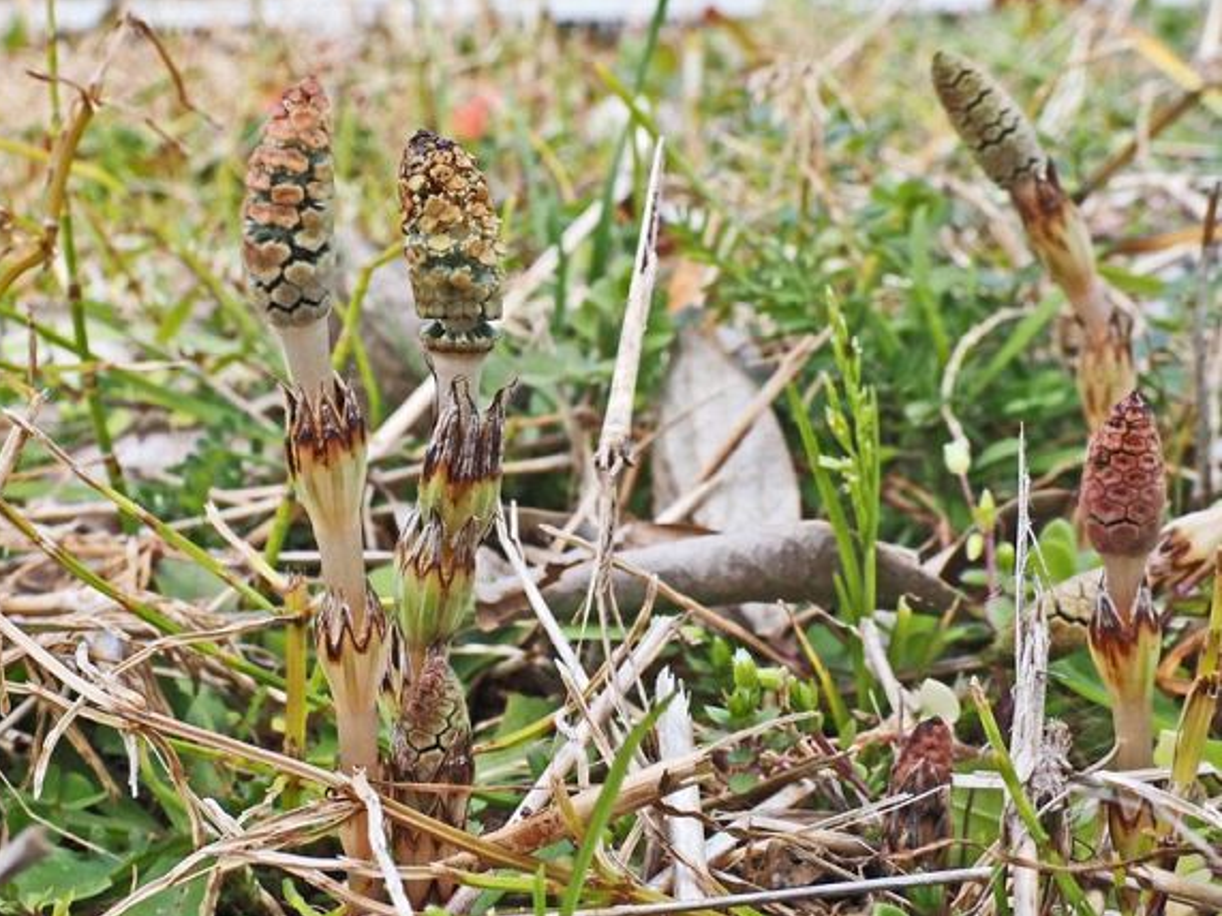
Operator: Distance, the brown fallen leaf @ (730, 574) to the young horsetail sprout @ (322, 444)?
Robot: Around 11.2 cm.
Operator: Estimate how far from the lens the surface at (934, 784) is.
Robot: The camera is 31.8 cm from the surface at (934, 784).
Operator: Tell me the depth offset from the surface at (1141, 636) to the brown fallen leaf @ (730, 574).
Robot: About 7.4 cm.
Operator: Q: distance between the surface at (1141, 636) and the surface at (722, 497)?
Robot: Approximately 12.4 cm.
